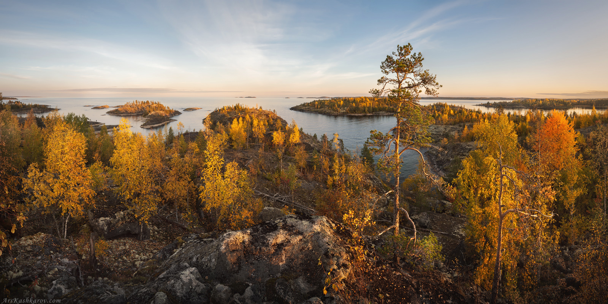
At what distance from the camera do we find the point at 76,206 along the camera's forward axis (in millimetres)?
14820

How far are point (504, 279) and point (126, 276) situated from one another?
2525 centimetres

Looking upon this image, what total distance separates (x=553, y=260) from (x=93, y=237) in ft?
108

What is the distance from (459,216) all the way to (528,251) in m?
18.4

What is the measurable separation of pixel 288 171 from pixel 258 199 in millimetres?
14966

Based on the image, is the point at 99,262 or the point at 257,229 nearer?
the point at 257,229

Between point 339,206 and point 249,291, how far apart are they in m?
12.4

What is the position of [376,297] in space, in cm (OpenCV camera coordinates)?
(257, 519, 830)

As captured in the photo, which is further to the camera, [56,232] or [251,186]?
[251,186]

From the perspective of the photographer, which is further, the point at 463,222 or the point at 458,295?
the point at 463,222

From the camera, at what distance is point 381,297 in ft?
26.7

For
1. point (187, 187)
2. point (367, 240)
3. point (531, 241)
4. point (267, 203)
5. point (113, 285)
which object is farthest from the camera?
point (267, 203)

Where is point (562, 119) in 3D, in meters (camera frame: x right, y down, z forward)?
(39.54, -5.02, 35.50)

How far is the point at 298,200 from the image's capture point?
3119 cm

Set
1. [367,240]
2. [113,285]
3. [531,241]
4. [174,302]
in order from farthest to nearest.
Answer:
[531,241] → [367,240] → [113,285] → [174,302]

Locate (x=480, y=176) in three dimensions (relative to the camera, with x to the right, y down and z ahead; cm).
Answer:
(1652, 226, 2181)

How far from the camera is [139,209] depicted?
17.5 metres

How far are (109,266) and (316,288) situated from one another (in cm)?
1428

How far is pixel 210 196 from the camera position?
1708 cm

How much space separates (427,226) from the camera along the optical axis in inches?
1090

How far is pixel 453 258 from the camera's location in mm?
20641

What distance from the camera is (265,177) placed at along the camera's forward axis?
3869 centimetres

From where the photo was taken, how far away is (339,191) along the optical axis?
78.3ft
